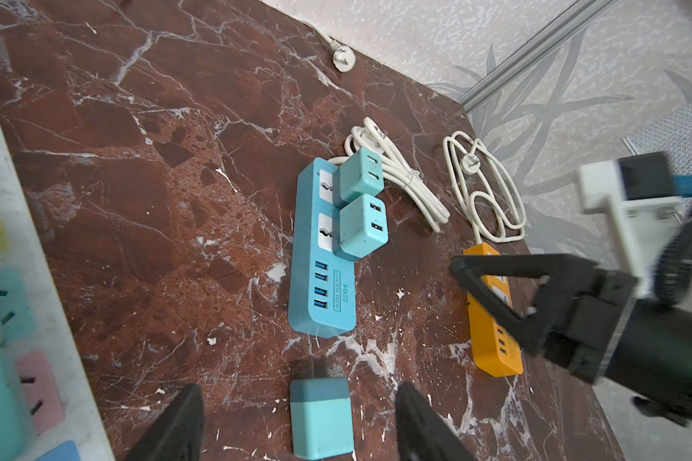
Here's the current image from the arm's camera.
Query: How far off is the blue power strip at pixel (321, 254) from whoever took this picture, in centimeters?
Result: 27.8
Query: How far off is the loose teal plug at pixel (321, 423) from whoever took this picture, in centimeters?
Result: 22.2
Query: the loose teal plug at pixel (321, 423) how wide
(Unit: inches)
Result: 1.8
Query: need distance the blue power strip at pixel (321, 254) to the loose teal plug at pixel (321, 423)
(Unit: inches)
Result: 4.7
